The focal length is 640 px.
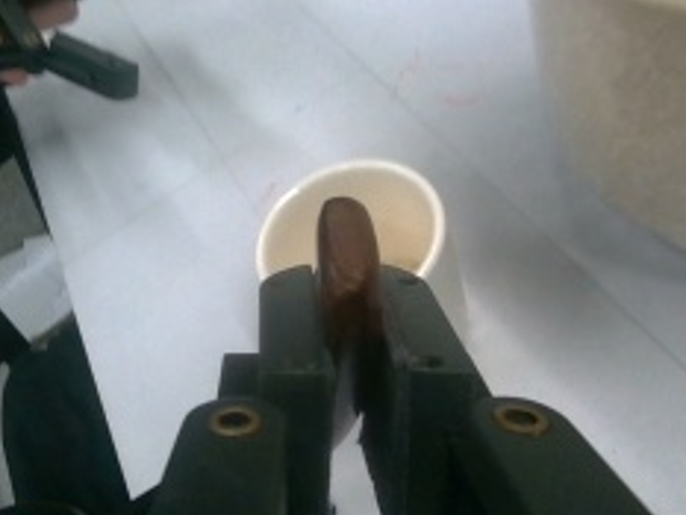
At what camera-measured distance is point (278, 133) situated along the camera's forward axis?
0.346 metres

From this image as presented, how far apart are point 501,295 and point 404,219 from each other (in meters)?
0.060

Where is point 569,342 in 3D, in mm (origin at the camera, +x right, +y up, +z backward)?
(82, -31, -241)

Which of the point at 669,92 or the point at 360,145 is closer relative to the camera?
the point at 669,92

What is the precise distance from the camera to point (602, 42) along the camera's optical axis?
0.180m

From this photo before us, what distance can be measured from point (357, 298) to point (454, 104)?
246 millimetres

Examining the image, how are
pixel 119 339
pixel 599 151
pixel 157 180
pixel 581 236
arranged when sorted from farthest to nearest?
pixel 157 180 > pixel 119 339 > pixel 581 236 > pixel 599 151

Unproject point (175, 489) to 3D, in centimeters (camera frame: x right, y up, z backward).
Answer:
(-1.6, -2.2, -5.8)

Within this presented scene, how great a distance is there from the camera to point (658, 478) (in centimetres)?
20.8

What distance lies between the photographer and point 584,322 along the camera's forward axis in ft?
0.798

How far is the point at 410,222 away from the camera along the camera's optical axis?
221 mm

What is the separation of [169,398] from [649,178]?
0.665ft

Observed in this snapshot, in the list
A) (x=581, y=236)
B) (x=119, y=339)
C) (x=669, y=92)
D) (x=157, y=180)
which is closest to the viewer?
(x=669, y=92)

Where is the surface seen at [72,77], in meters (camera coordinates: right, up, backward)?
(-0.123, 0.082, -0.283)

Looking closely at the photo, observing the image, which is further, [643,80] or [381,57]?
[381,57]

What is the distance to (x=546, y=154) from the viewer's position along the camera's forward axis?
288mm

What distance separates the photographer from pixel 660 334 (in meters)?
0.233

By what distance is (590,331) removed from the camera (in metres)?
0.241

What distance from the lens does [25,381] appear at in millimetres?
369

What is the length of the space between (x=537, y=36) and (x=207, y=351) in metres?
0.181

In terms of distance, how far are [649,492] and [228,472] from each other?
0.617ft

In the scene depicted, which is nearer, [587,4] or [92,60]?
[587,4]
